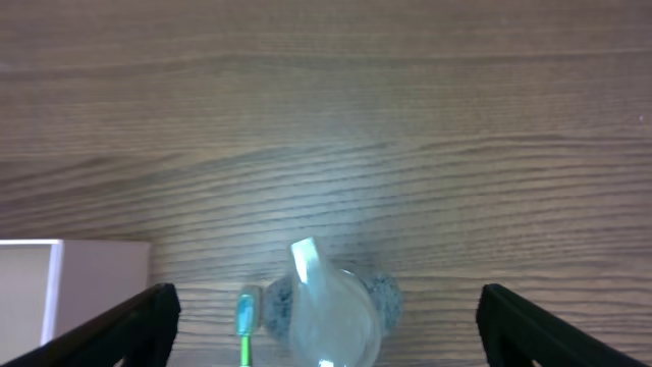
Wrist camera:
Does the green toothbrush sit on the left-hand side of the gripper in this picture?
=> yes
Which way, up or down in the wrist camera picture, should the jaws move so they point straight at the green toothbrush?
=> down
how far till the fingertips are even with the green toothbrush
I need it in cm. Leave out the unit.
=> 12.5
